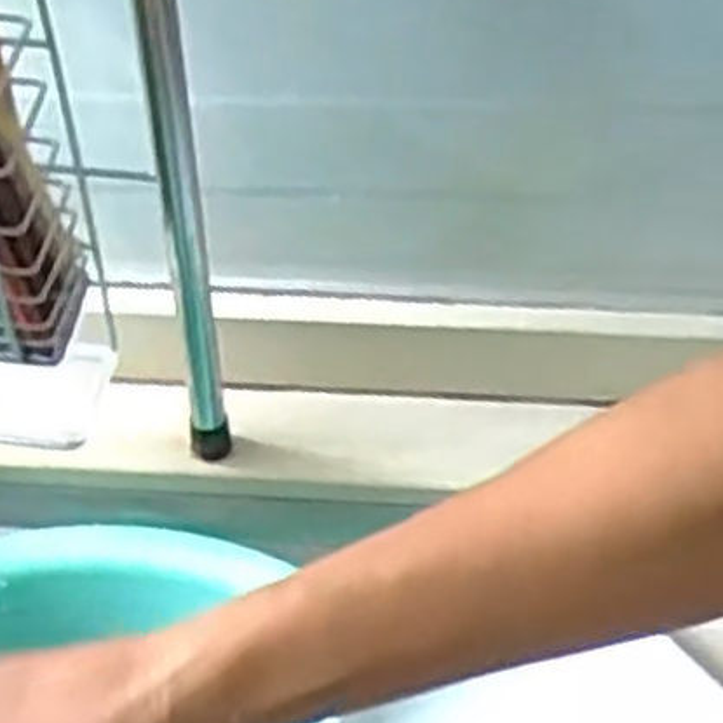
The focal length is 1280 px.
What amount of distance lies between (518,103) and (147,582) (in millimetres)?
269

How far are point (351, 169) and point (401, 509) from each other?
156 millimetres

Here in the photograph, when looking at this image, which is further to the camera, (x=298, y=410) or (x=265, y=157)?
(x=298, y=410)

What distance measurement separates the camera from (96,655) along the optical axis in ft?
1.141

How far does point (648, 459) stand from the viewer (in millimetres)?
326

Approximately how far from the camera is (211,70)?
51.6 centimetres

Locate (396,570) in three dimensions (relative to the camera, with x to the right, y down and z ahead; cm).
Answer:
(0.9, 5.5, 33.4)

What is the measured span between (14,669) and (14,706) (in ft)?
0.052

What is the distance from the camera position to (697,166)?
1.763ft

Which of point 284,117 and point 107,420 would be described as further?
point 107,420

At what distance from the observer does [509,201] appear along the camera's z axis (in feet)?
1.828

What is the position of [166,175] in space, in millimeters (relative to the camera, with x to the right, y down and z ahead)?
(-72, -68, 486)

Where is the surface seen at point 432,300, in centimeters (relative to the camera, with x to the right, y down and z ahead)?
(3.3, -2.7, 59.4)

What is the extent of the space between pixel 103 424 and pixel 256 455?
0.272 feet

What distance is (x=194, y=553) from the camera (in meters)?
0.588

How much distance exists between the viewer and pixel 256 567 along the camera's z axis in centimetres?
58.5

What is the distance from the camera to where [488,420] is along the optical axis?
61.2 centimetres

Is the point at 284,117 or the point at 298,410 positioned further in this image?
the point at 298,410

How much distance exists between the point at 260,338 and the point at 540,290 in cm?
13.1

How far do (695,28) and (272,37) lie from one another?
0.529ft

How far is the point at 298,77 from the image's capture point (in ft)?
1.697
